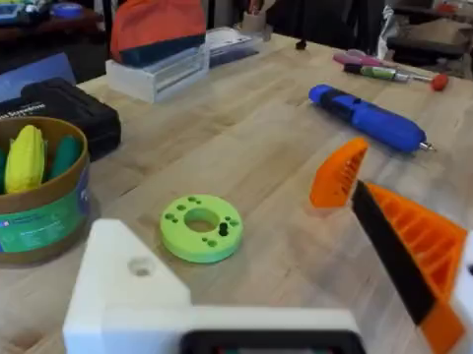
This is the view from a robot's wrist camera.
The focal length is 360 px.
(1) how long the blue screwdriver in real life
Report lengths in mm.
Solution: 213 mm
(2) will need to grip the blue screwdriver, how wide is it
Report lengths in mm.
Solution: 42 mm
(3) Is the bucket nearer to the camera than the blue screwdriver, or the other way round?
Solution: the bucket
